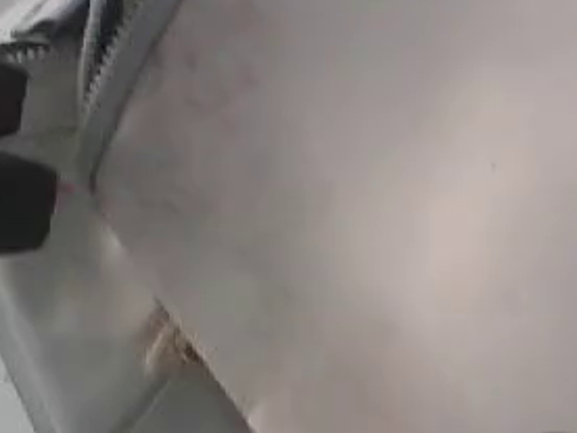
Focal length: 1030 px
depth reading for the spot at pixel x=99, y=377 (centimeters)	38.7
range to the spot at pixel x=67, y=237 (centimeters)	40.0
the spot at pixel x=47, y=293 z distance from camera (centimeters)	40.3
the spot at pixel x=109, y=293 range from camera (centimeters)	38.9
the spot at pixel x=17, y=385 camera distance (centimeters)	40.8
